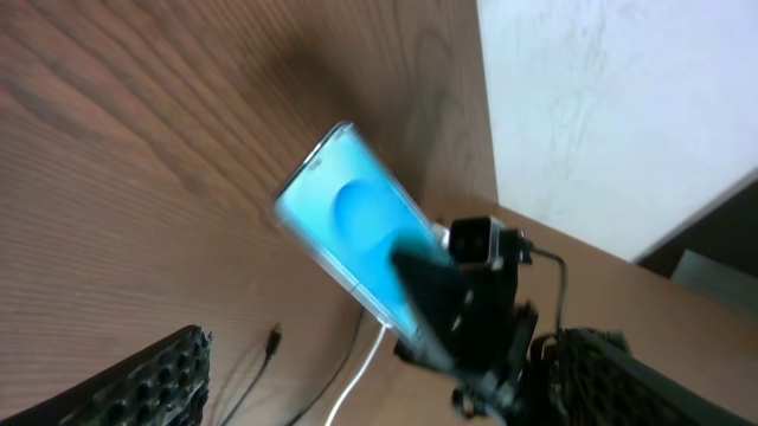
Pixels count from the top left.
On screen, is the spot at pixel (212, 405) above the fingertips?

no

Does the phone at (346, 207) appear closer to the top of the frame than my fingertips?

yes

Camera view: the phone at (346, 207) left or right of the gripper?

left

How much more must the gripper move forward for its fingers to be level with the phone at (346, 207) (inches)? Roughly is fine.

5

